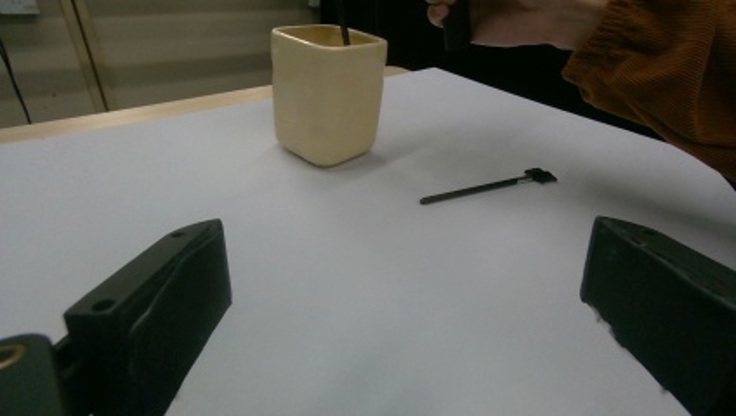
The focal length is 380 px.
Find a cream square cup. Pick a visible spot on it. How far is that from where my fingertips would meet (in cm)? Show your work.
Where the fingertips would meet: pixel (400, 233), depth ≈ 11.4 cm
Cream square cup: pixel (328, 73), depth ≈ 30.0 cm
Ahead = object depth − fingertip depth = 30.0 − 11.4 = 18.6 cm
Right of the fingertips ≈ -4.1 cm
Down from the fingertips ≈ -11.5 cm
Straight-line distance = √(ahead² + right² + down²) = √(18.6² + (-4.1)² + (-11.5)²) = 22.2 cm
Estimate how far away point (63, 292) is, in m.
0.212
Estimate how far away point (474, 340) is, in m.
0.215
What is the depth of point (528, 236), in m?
0.304
